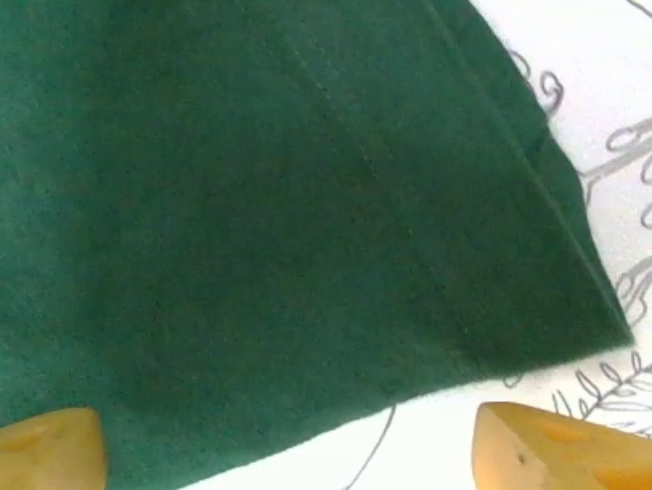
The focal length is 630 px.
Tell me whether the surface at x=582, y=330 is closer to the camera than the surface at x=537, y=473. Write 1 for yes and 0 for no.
0

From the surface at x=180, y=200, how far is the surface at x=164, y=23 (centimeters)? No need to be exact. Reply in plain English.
Going straight from the surface at x=180, y=200 to the surface at x=164, y=23 covers 3 cm.

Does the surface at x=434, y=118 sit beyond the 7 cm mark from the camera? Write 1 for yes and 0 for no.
1

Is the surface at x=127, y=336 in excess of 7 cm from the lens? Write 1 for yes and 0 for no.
1

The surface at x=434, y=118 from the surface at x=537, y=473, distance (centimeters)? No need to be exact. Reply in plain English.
A straight line from the surface at x=434, y=118 to the surface at x=537, y=473 would be 5 cm long.

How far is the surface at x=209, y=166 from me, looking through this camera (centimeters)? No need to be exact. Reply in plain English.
The surface at x=209, y=166 has a depth from the camera of 10 cm.

